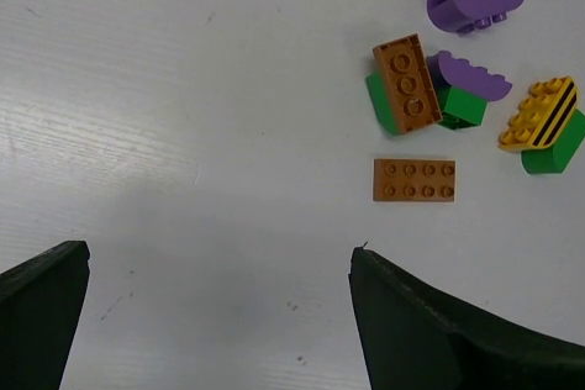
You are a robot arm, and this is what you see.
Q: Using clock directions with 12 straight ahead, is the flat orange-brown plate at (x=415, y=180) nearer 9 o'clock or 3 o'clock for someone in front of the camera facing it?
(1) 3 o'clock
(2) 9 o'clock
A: 2
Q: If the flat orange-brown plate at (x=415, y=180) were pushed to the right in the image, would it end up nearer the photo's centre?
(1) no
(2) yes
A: 1
